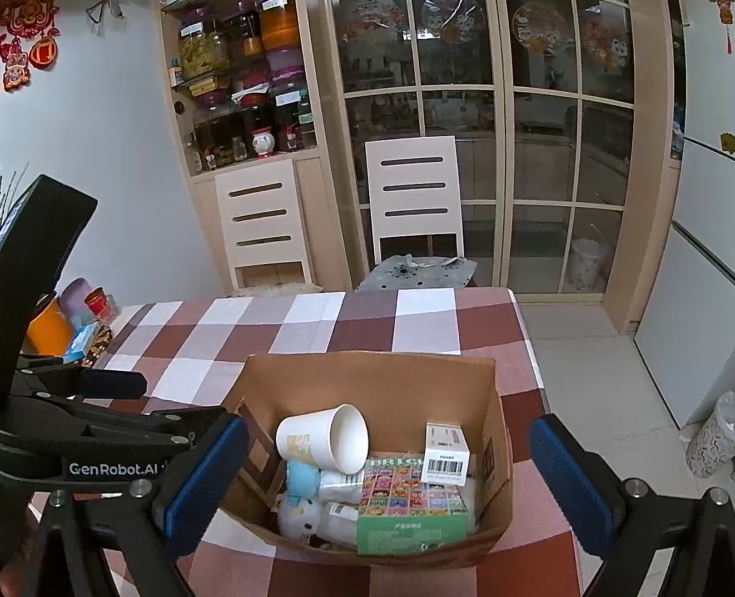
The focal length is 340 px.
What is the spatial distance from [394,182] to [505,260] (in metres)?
0.686

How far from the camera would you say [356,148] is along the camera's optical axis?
1.415 metres

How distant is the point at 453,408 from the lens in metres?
0.304

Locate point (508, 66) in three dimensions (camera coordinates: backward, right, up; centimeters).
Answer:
(-106.7, 55.3, 95.6)

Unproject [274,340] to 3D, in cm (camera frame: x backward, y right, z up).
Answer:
(-59.2, -16.6, -7.4)

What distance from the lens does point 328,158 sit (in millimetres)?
1185

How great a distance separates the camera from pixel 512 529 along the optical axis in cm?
26.6

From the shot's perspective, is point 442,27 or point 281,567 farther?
point 442,27

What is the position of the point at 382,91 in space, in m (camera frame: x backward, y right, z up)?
(-1.255, 0.050, 0.876)

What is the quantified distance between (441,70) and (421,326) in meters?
1.183

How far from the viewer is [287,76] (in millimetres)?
1066

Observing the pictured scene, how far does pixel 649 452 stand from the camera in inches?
33.73

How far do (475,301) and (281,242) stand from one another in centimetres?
92.4

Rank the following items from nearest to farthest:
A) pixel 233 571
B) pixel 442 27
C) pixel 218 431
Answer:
pixel 218 431 → pixel 233 571 → pixel 442 27

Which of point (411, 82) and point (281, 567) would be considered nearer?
point (281, 567)

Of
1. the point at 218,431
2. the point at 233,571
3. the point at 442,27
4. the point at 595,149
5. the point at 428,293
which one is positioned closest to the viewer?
the point at 218,431

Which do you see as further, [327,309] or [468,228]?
[468,228]

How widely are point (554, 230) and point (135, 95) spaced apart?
77.21 inches

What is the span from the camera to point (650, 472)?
0.791 m

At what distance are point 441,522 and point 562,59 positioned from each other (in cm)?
163.1

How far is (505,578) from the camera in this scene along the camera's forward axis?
22.3cm

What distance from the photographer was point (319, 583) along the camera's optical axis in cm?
24.8

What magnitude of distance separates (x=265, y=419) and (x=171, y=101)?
1395 millimetres
